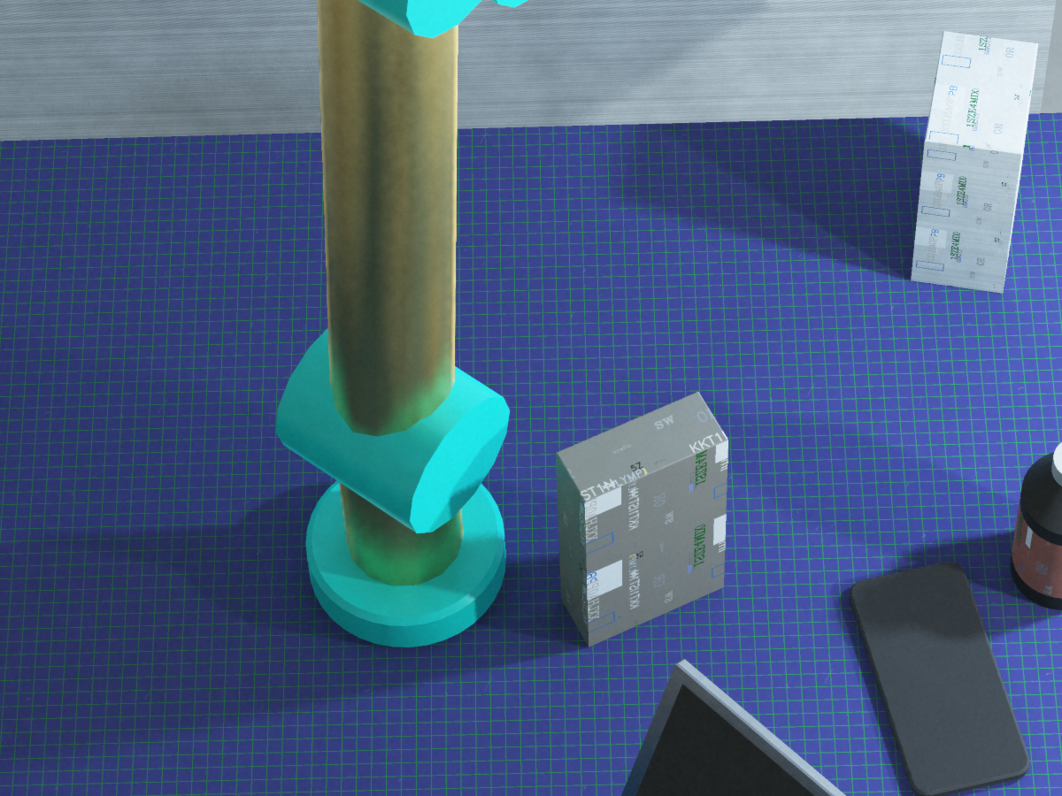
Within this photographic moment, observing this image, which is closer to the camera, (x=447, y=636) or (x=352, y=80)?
(x=352, y=80)

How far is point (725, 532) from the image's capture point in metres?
2.388

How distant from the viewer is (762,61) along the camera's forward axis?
9.984 feet

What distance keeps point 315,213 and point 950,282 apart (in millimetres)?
427

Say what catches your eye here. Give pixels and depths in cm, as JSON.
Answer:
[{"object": "phone", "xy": [938, 680], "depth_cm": 239.6}]

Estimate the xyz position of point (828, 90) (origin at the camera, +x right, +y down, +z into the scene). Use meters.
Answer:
(0.236, -0.244, 3.076)

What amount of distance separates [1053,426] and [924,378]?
0.090 m

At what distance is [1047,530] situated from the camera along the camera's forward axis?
92.81 inches

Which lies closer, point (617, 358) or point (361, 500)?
point (361, 500)

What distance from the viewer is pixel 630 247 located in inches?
101.89

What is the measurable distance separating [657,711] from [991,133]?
0.466 m

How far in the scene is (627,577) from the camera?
7.790ft

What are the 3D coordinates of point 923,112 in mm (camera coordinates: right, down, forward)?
(313, -228, 3102)

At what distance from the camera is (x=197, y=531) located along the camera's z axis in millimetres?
2477

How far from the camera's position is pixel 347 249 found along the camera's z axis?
84.23 inches

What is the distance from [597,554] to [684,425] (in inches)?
3.84

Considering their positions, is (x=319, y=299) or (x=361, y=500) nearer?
(x=361, y=500)

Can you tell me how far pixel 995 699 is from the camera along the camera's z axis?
2388mm
